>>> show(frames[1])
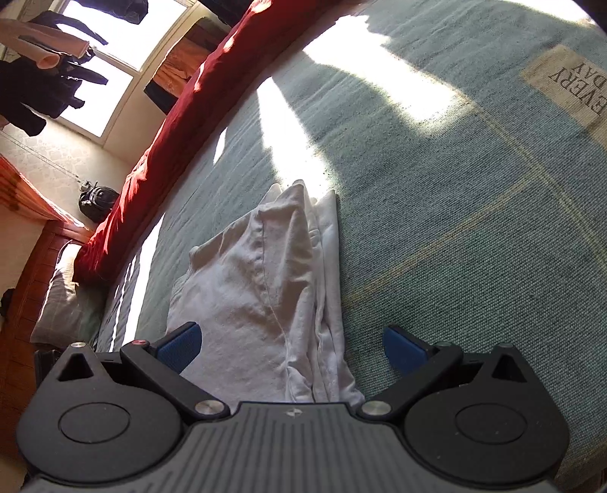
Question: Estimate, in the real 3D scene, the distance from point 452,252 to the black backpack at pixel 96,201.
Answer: 2152mm.

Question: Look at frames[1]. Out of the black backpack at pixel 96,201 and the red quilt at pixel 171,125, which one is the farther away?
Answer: The black backpack.

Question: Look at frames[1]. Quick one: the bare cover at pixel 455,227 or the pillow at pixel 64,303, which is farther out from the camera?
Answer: The pillow.

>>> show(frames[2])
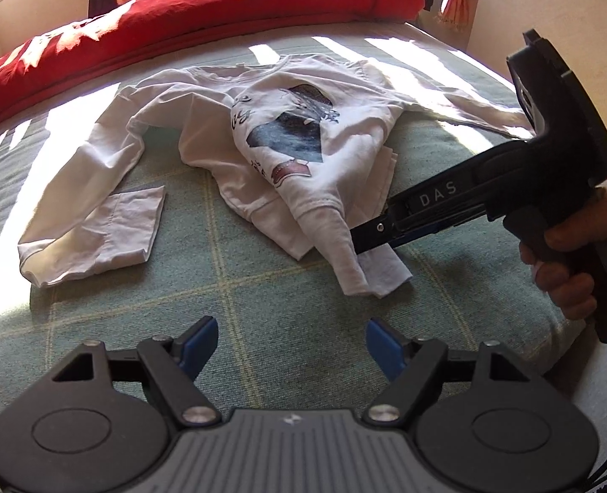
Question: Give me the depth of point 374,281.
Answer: 230mm.

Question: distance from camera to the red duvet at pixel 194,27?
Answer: 590mm.

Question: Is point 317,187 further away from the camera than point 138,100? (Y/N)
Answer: N.

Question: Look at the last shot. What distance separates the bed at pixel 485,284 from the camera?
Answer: 233mm.

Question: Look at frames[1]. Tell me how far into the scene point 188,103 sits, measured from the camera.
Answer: 660mm.

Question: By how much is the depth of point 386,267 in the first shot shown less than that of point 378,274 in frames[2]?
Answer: 74mm.

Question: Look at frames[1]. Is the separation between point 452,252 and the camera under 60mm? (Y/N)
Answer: N.

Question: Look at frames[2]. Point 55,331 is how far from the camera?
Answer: 191mm.

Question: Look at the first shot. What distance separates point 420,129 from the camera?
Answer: 178mm.

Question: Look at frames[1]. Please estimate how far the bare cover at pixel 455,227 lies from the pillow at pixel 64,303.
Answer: 1550mm.

